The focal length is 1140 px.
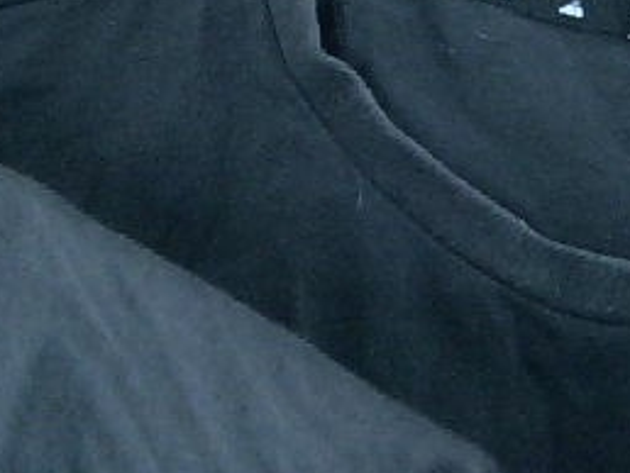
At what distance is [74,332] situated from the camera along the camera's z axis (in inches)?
10.02

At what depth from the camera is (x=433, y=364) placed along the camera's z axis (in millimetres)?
271

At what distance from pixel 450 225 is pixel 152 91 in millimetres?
80

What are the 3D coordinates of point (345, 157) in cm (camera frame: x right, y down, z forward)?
(0.8, -2.0, 28.1)

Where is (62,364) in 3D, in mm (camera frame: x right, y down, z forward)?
(-55, 28, 256)

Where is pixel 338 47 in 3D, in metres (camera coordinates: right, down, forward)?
(0.006, -0.048, 0.286)

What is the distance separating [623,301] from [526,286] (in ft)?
0.081

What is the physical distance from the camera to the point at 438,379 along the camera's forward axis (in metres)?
0.270

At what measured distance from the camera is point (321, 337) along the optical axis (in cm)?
27.0

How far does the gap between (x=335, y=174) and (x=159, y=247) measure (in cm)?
4.6

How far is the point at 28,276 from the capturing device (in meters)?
0.262

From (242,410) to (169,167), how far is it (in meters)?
0.080

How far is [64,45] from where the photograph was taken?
0.934 feet

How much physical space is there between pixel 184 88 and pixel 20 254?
56 millimetres

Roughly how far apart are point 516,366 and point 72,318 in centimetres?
10.3

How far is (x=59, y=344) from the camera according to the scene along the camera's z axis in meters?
0.256

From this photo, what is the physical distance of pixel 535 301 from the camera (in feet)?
0.900

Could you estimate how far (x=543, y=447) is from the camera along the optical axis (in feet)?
0.879
